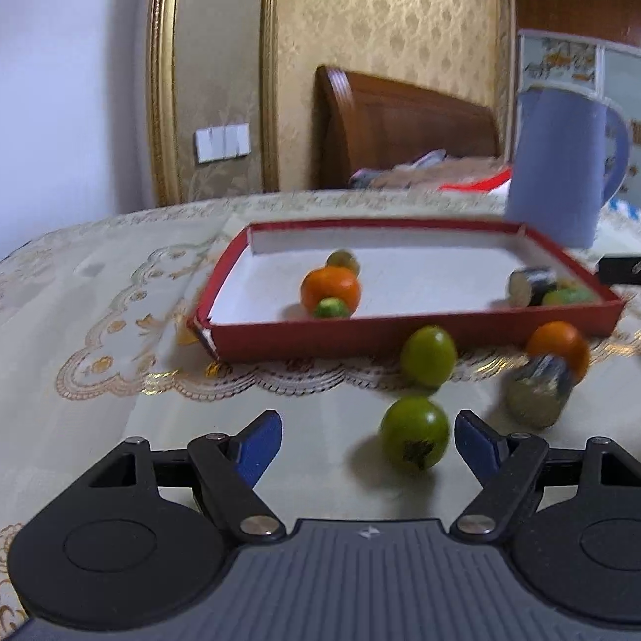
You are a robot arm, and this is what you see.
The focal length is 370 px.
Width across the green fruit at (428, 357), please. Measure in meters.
0.030 m
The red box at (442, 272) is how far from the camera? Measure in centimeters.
34.5 cm
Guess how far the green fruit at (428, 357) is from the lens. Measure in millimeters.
201 mm
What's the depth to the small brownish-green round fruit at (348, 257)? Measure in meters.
0.311 m
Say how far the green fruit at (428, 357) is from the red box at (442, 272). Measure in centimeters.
16.3 cm
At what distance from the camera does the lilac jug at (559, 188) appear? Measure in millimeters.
428 mm
